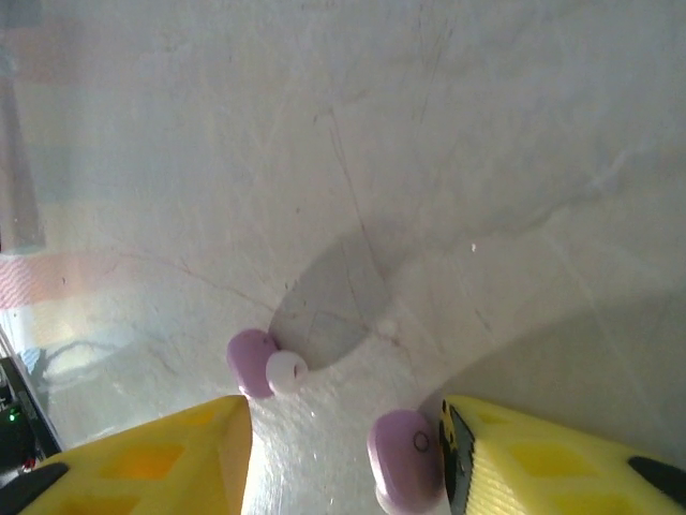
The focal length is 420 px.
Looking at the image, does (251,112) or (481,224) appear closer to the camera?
(481,224)

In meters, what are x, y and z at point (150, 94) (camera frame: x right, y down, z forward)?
(-0.072, -0.063, 0.162)

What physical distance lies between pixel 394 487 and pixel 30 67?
0.309m

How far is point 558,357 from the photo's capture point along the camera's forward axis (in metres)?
0.077

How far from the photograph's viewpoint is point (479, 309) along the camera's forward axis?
0.280 ft

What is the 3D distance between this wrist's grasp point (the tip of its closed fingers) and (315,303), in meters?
0.035

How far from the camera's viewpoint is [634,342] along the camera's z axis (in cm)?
6.8

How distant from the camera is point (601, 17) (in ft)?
0.210

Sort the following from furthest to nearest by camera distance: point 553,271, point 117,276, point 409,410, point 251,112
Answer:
point 117,276 → point 251,112 → point 409,410 → point 553,271

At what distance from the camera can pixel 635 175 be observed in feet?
0.212

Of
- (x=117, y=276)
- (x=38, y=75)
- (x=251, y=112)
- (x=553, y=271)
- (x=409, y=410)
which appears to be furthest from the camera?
(x=38, y=75)

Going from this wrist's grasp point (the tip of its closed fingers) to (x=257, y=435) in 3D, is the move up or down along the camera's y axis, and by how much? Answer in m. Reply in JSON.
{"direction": "down", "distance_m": 0.028}

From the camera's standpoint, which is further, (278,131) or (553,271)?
(278,131)

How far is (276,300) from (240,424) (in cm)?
4.8

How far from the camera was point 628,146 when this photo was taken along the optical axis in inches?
2.54

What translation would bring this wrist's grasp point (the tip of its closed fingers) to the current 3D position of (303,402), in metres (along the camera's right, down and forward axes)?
(-0.012, 0.009, 0.036)

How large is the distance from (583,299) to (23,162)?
1.195 feet

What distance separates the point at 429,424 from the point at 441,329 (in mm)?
24

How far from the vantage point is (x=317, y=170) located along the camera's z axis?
109 mm

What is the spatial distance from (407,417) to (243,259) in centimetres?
7.2

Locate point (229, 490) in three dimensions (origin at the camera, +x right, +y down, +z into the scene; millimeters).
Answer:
(-21, 44, 79)

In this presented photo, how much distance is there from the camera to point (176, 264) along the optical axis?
0.170 metres

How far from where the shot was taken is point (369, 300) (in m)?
0.105

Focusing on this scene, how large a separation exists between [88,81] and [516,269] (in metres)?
0.213

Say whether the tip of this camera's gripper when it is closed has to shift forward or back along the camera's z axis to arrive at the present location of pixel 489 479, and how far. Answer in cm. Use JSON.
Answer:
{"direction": "back", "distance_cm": 2.8}

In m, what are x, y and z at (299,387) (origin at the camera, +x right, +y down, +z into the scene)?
(-0.011, 0.038, 0.123)

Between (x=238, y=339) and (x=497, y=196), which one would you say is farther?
(x=238, y=339)
